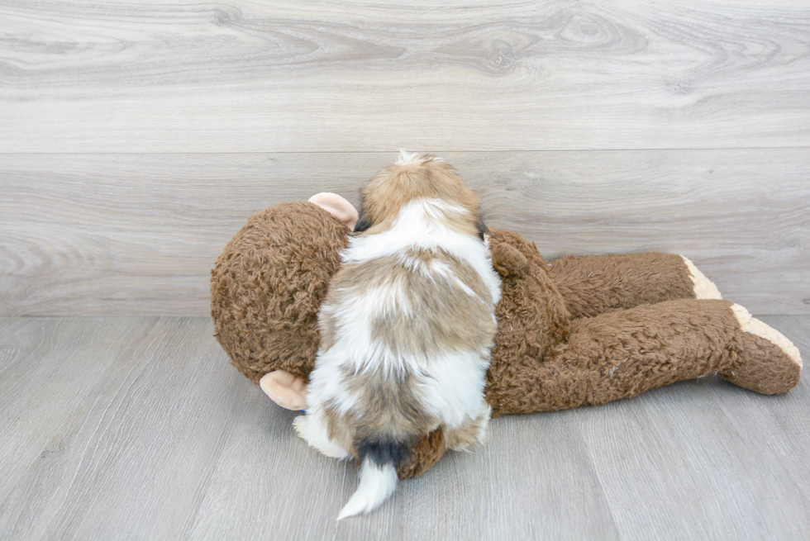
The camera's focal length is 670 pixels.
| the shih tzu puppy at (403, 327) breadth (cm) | 13 |
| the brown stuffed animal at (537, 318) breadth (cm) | 20 |
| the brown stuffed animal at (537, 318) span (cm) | 48 |
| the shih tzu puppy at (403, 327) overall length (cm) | 26 |
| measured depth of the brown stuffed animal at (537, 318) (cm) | 54 |
